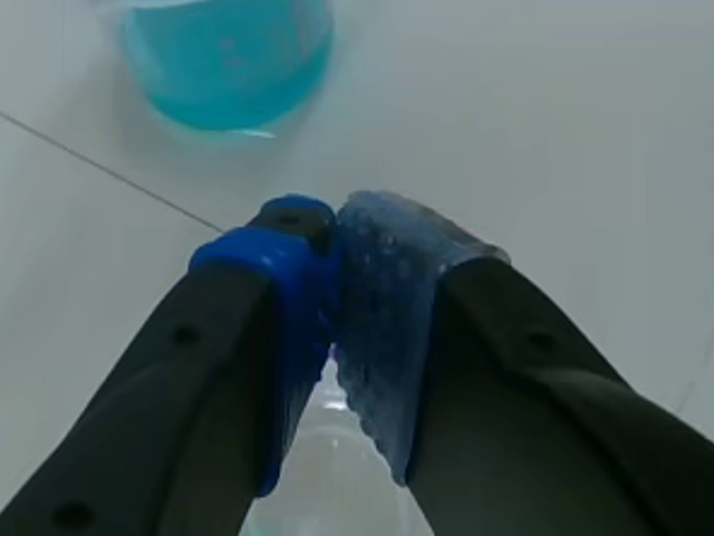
Depth ordering question: pixel column 408, row 310 in front of pixel column 276, row 32 relative to the camera? Write 1 for yes and 0 for no. Answer: 1
Find the real distance, not the image one, between pixel column 408, row 310 and pixel column 432, row 346. (in cm) Just the number. Answer: 0.6
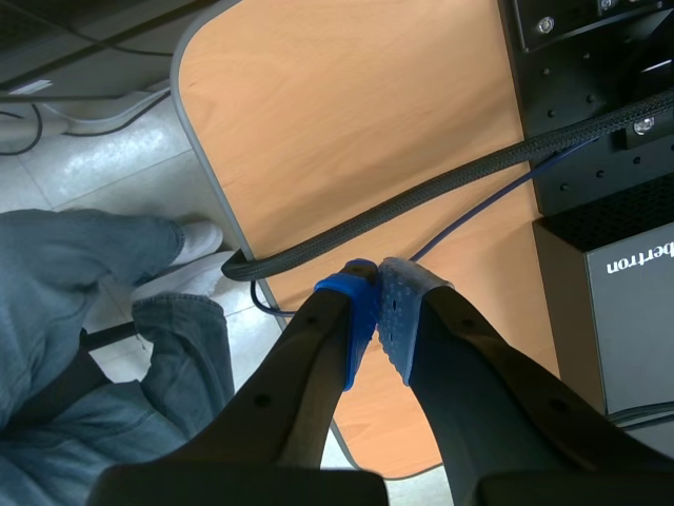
Depth ordering question: the brown wooden table seen at column 348, row 127 in front of pixel column 158, row 405 relative to the camera? Write 1 for yes and 0 for no. Answer: 1
Find the real distance, not the image one, between the brown wooden table seen at column 348, row 127 and pixel column 504, row 189. (in cm) Just the number. Answer: 13.5
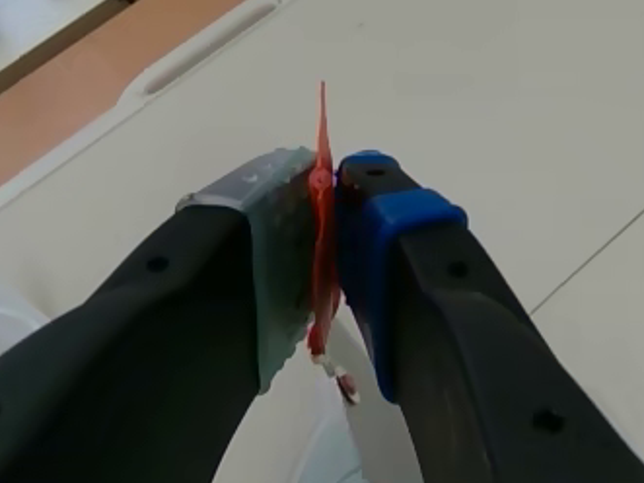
Depth ordering question: the orange handle seen at column 323, row 226 in front of pixel column 481, row 316 relative to the camera? Write 1 for yes and 0 for no. Answer: 0
Find the real distance, not the image one, between the orange handle seen at column 323, row 226 and pixel column 160, row 193. (in cm) Just the number. Answer: 30.0
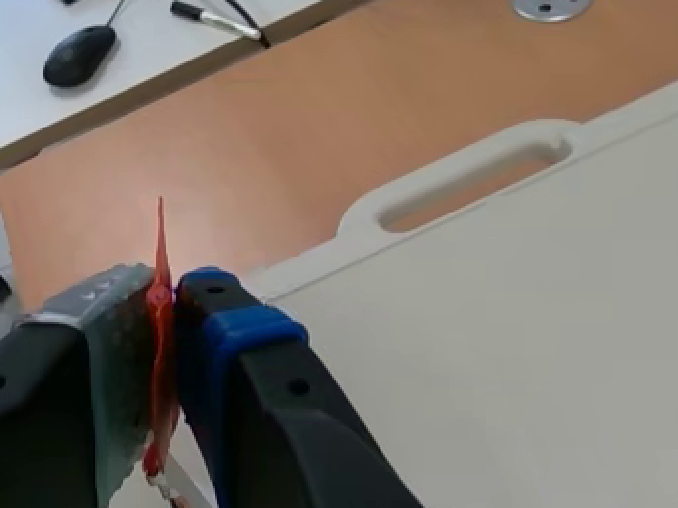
Depth ordering question: pixel column 70, row 410 in front of pixel column 246, row 20 relative to the camera? Write 1 for yes and 0 for no. Answer: 1
Find the real distance, not the image one, between pixel column 392, row 172 and pixel column 382, row 414. (in cm) Just the number. Answer: 40.8
